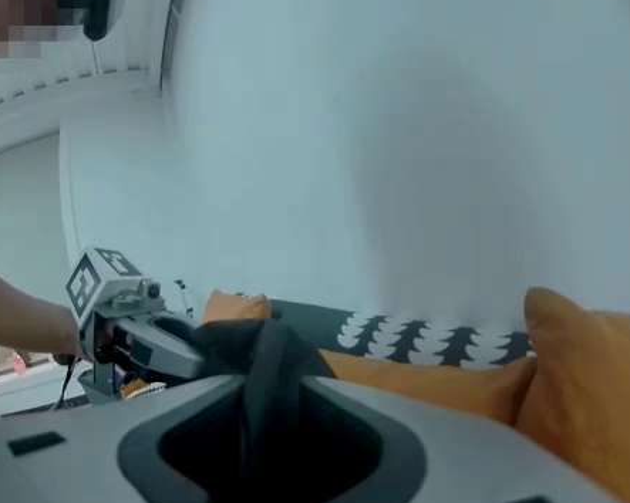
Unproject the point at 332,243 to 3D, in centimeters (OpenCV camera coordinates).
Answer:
(3.2, -1.5, 40.3)

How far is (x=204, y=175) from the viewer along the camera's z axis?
0.876 meters

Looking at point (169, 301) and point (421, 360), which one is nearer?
point (421, 360)

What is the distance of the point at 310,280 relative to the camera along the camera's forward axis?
469mm

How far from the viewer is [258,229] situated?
1.950ft

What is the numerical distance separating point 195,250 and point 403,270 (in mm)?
1148

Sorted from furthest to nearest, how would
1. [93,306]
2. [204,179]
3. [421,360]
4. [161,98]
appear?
[161,98] → [204,179] → [421,360] → [93,306]

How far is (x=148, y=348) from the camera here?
0.151m

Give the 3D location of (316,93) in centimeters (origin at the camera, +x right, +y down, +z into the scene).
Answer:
(1.3, -28.0, 34.3)

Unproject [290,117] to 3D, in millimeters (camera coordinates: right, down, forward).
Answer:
(-40, -276, 408)

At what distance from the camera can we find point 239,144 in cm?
59.9

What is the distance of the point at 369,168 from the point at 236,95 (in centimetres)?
52.7

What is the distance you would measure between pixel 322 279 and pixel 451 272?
0.247 metres

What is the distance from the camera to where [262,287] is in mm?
625

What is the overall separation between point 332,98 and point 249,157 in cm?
32.4

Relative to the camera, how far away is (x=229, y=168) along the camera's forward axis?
672 millimetres

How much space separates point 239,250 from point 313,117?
1.615 feet

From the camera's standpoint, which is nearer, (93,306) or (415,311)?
(93,306)

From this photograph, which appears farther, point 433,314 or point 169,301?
point 169,301

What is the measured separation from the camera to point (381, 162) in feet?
0.962

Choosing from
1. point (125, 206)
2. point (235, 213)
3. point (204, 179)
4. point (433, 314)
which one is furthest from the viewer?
point (125, 206)

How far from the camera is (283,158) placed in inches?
17.95

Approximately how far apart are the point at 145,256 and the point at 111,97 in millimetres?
1519
